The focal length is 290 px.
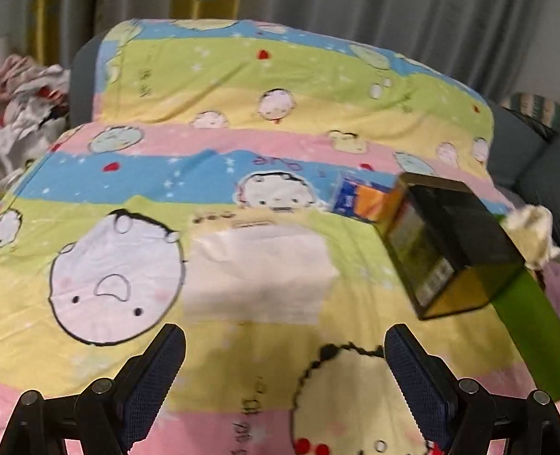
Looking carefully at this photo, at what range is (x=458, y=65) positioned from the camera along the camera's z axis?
933mm

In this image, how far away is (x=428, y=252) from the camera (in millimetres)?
254

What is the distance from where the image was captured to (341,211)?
0.361 m

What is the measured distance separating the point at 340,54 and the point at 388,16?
0.566 metres

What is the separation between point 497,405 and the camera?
5.3 centimetres

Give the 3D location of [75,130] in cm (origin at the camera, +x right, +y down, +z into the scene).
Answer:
(-37.6, -18.6, 41.0)

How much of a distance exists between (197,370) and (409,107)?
645mm

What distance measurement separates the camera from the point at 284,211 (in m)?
0.274

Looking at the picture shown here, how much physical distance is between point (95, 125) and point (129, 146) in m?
0.132

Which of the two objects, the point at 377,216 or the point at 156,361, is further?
the point at 377,216

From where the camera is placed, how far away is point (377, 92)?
558mm

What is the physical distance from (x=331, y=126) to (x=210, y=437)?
562 millimetres

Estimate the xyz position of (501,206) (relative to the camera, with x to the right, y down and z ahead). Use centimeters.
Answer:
(51.1, -5.9, 52.0)

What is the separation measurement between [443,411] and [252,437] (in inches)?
6.28

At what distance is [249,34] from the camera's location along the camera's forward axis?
0.492 meters

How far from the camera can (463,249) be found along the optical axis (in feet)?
0.720

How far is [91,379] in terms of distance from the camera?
16.7 centimetres

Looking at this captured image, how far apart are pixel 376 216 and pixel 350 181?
0.192 ft

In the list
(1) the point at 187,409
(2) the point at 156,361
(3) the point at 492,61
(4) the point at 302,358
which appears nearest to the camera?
(2) the point at 156,361

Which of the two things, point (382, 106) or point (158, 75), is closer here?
point (158, 75)

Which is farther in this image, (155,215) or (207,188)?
(207,188)

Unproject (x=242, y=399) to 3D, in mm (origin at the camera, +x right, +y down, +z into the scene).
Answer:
(-29, 128, 186)

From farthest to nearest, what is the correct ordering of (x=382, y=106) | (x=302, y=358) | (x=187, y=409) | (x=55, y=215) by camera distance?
(x=382, y=106) > (x=55, y=215) > (x=302, y=358) > (x=187, y=409)
